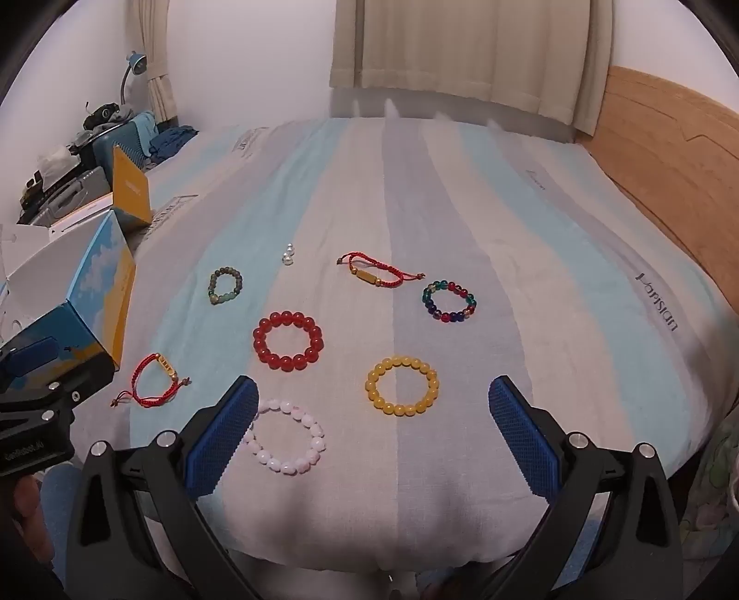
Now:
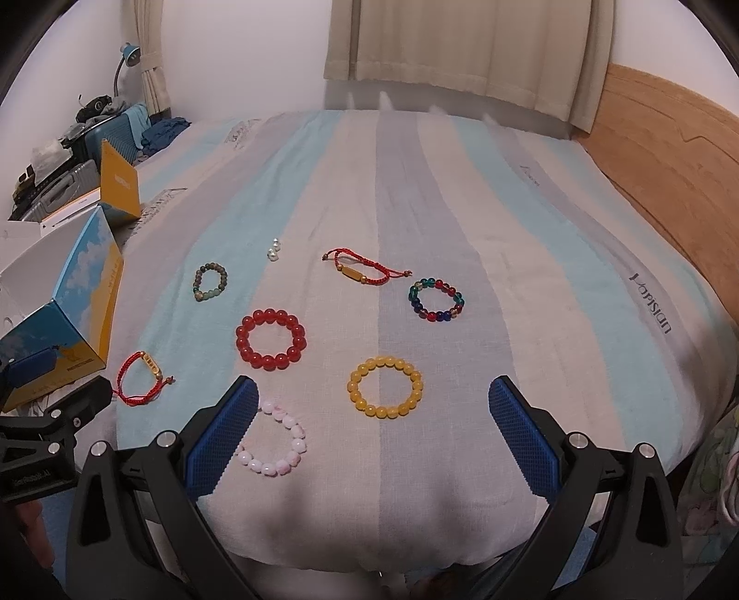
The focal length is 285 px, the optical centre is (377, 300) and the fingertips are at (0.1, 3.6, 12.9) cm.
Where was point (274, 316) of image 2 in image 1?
[290, 318]
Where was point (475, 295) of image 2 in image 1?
[486, 296]
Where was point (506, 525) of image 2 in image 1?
[520, 523]
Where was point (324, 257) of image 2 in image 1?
[338, 261]
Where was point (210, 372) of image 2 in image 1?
[224, 374]
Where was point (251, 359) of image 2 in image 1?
[269, 360]
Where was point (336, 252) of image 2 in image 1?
[350, 256]
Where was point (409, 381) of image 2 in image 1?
[426, 379]
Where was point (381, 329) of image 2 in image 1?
[396, 330]
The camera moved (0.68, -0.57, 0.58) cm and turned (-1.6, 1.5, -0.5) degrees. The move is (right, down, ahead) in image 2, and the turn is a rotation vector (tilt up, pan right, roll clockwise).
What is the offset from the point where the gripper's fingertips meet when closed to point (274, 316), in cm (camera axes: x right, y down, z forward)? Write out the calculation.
In image 1: (290, 318)
Lens distortion: small
Without the rotation = (290, 318) rotated by (1.6, -1.5, 0.5) degrees = (282, 309)
Disparity in x = 282 - 274 = 8 px, too small to triangulate
Depth ≈ 29.2 cm
Right of the camera ≈ -11.1 cm
Down from the camera ≈ 1.7 cm
Offset = (right, down, depth) - fingertips = (-11.1, 1.7, 29.2) - (0.1, 3.6, 12.9) = (-11.2, -1.9, 16.3) cm
Is that point where the fingertips would close? no
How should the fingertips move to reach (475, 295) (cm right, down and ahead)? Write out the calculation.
In image 1: (486, 296)
Lens distortion: small
Without the rotation = (486, 296) rotated by (1.6, -1.5, 0.5) degrees = (478, 289)
Disparity in y = 289 - 295 = -6 px, too small to triangulate
Depth ≈ 34.1 cm
Right of the camera ≈ 12.2 cm
Down from the camera ≈ -0.7 cm
Offset = (right, down, depth) - fingertips = (12.2, -0.7, 34.1) - (0.1, 3.6, 12.9) = (12.1, -4.3, 21.2) cm
Is that point where the fingertips would close? no
